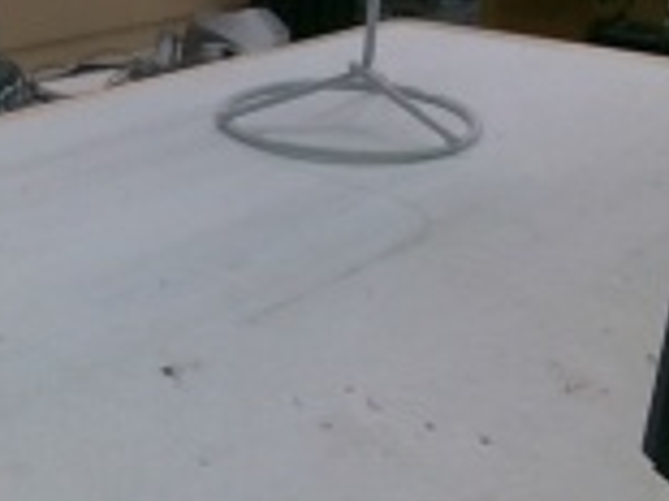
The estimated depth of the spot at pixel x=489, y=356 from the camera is 30.5 centimeters.
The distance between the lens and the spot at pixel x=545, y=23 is 237.6 centimeters.
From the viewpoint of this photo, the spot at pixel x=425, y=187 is 43.5 centimeters away.
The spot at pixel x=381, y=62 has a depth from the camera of 64.1 centimeters.
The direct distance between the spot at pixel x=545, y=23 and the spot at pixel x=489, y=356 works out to 219.2 centimeters.
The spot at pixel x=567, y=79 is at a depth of 62.0 centimeters.
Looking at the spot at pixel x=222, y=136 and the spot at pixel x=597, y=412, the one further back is the spot at pixel x=222, y=136.
